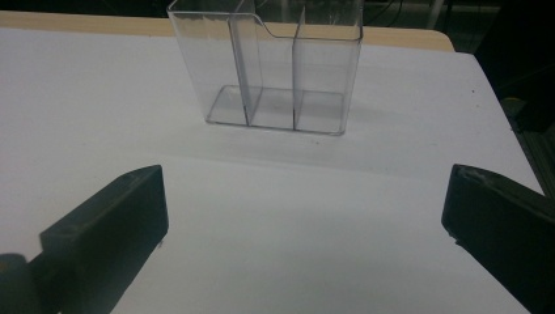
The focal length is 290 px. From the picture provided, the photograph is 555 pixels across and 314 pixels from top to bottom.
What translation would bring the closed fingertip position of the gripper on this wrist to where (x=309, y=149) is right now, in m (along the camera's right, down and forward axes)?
(0.018, -0.012, 0.120)

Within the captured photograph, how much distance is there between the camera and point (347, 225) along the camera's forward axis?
0.615ft

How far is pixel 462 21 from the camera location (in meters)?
1.652

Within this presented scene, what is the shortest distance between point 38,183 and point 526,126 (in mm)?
1347

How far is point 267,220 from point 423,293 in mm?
101

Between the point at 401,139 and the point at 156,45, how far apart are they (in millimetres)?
319

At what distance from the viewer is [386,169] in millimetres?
216

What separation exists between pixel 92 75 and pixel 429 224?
1.220ft

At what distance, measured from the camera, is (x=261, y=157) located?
230mm

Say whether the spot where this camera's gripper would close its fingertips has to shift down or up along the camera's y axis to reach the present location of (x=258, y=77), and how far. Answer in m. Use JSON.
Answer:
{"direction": "up", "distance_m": 0.064}

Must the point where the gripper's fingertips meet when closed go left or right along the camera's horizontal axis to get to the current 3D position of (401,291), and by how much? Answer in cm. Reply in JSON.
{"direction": "right", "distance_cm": 6.1}

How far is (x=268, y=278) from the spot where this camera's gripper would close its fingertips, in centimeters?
8.7

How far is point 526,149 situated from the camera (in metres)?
0.958

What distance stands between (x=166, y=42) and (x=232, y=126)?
7.74 inches

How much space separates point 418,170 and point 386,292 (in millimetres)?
96

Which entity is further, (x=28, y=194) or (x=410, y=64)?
(x=410, y=64)

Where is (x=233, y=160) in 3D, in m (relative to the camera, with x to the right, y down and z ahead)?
(-0.035, 0.003, 0.230)

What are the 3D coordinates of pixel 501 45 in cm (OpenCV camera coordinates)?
(74.0, -36.7, 92.9)

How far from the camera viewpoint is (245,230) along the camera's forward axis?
189mm

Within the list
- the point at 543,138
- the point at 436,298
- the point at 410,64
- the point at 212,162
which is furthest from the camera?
the point at 543,138

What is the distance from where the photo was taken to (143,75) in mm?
321

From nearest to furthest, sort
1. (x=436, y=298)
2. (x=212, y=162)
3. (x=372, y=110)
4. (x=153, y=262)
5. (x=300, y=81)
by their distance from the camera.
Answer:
(x=436, y=298)
(x=153, y=262)
(x=300, y=81)
(x=212, y=162)
(x=372, y=110)

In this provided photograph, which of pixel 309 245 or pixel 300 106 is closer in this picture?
pixel 309 245

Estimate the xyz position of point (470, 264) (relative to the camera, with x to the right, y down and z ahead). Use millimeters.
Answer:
(114, 64, 167)

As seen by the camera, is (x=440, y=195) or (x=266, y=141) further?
(x=266, y=141)

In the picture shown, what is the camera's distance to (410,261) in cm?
17.0

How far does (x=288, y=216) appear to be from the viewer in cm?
19.4
